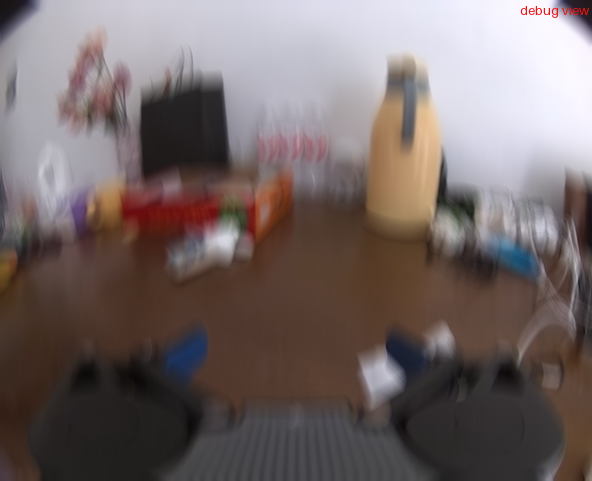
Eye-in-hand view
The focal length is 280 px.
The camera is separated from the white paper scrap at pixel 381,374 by 21.7 cm.
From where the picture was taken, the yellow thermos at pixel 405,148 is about 41.4 cm away.
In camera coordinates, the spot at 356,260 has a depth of 39.3 cm.
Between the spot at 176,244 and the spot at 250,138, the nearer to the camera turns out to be the spot at 176,244.
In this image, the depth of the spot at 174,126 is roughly 63.4 cm.
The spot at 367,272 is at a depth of 36.6 cm.
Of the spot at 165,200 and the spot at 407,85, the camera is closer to the spot at 407,85.
